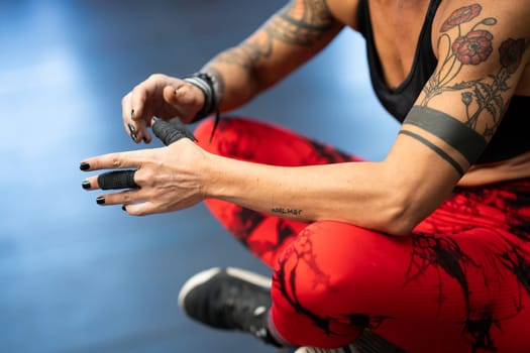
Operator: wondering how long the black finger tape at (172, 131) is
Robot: Approx. 0.05 m
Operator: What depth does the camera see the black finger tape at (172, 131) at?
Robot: Approx. 1.21 m
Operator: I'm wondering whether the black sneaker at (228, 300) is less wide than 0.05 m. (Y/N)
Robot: N
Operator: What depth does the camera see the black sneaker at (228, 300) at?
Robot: Approx. 1.52 m
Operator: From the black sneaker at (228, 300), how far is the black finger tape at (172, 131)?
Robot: Approx. 0.40 m
